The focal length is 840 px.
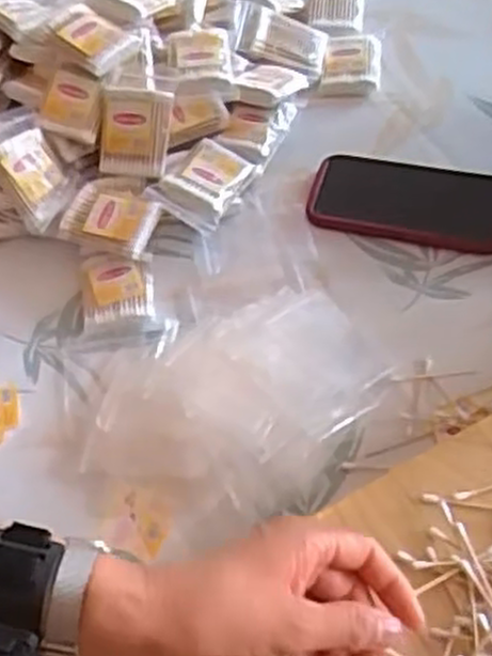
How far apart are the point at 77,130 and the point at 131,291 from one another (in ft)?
0.503

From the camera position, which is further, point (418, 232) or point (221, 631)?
point (418, 232)

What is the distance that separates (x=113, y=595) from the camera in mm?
370

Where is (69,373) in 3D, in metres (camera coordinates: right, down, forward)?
(-0.141, 0.036, 0.673)

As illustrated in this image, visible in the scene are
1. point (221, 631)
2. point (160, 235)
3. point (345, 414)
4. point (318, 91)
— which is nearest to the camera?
point (221, 631)

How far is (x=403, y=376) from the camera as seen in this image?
0.645m

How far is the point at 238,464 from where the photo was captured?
1.933 feet

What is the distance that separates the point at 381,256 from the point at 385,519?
0.876ft

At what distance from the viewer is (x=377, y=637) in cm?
40.2

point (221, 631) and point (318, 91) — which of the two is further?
point (318, 91)

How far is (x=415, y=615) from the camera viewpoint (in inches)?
17.05

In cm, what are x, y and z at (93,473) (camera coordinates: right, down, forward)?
(-11.1, 10.6, 60.8)

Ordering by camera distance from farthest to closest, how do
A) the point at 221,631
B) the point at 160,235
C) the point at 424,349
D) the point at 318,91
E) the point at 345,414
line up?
the point at 318,91
the point at 160,235
the point at 424,349
the point at 345,414
the point at 221,631

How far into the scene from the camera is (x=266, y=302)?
0.681m

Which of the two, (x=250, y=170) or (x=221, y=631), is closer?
(x=221, y=631)

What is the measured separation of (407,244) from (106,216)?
256 mm

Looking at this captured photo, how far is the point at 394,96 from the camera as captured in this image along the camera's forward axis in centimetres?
82.8

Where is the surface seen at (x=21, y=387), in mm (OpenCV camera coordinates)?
(-178, 47, 666)

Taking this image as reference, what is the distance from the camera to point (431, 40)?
2.911 ft

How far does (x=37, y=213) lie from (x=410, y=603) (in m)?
0.451

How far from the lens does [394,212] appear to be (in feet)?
2.413

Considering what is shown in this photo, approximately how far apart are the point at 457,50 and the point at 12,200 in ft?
1.565

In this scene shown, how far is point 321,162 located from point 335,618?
47.8cm
